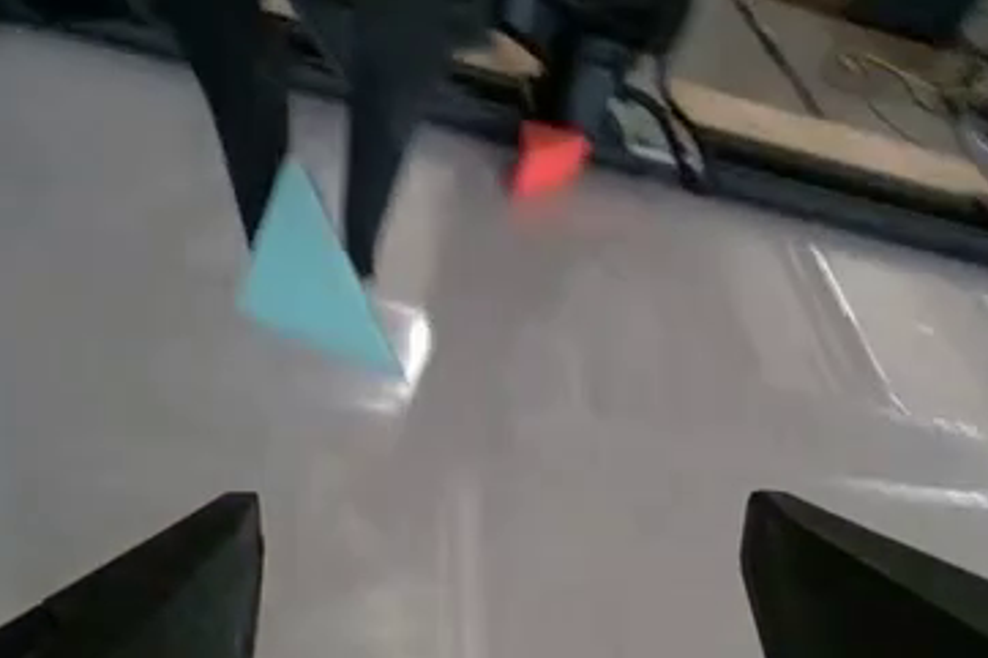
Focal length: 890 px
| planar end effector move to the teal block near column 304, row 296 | 3.4 centimetres to the left, 0.6 centimetres up |
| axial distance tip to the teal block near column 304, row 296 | 9.8 centimetres |
